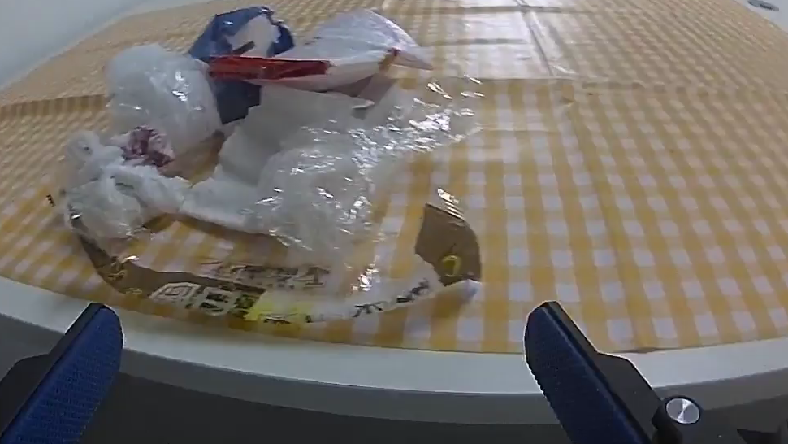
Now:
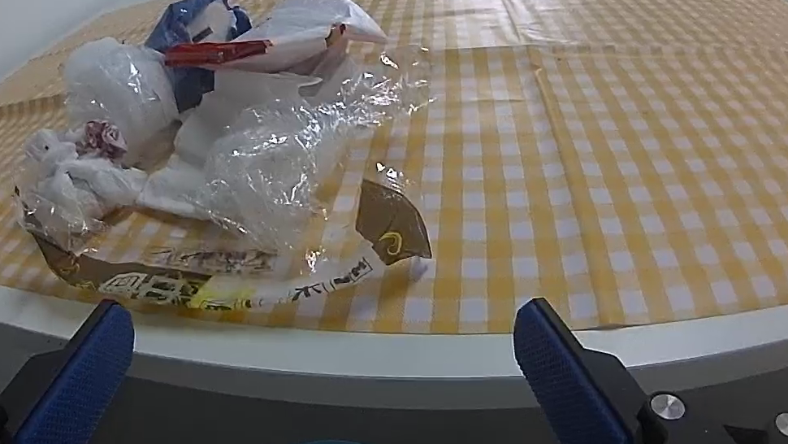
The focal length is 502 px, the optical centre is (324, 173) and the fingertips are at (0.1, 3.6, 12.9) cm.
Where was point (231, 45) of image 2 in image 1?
[281, 62]
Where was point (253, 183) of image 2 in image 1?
[316, 201]
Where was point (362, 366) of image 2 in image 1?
[419, 381]
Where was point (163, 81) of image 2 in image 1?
[207, 92]
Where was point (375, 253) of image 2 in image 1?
[435, 275]
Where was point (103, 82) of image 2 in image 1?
[148, 88]
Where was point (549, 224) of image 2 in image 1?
[587, 253]
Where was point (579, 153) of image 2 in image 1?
[612, 186]
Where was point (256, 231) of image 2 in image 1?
[316, 248]
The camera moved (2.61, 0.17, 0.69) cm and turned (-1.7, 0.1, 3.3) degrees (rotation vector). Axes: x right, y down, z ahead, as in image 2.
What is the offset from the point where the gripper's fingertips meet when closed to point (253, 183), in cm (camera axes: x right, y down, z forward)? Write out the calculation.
Same point in image 1: (316, 201)
Lens distortion: small
With the camera's turn undone = (316, 201) rotated by (1.7, -0.1, -3.3) degrees = (316, 187)
Parallax in x = 316 - 253 = 63 px
Pixels from centre = 316 - 324 = -8 px
Depth = (focal length · move right - pixels from centre · move ahead) / parallax = (502 · 2.61 - (-8) · 0.69) / 63 = (1310.22 - (-5.52)) / 63 = 1315.74 / 63 = 20.9 cm
Right of the camera = (x - centre x) · depth / focal length = (253 - 324) · 20.9 / 502 = -3.0 cm
Down from the camera = (y - centre y) · depth / focal length = (183 - 173) · 20.9 / 502 = 0.4 cm
Offset = (right, down, depth) - fingertips = (-3.0, 0.4, 20.9) - (0.1, 3.6, 12.9) = (-3.1, -3.2, 8.0) cm
Would the fingertips close on that exact spot? no
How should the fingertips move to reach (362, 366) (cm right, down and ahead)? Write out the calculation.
Same point in image 1: (419, 381)
Lens distortion: too large to triangulate
Estimated depth ≈ 17.0 cm
Right of the camera ≈ 1.4 cm
Down from the camera ≈ 6.9 cm
Offset = (right, down, depth) - fingertips = (1.4, 6.9, 17.0) - (0.1, 3.6, 12.9) = (1.3, 3.3, 4.1) cm
Would the fingertips close on that exact spot? no
